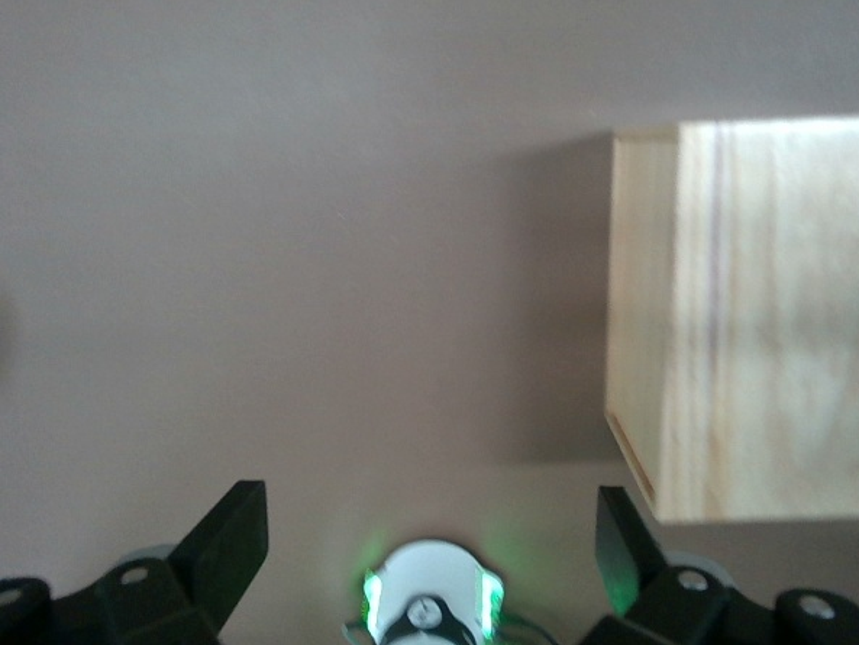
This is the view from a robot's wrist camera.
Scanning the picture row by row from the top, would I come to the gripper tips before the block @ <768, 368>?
No.
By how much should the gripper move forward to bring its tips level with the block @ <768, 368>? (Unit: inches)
Roughly 11.8 in.
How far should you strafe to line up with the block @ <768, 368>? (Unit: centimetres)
Estimate: 25.9 cm right.
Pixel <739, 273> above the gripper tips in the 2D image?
Yes.
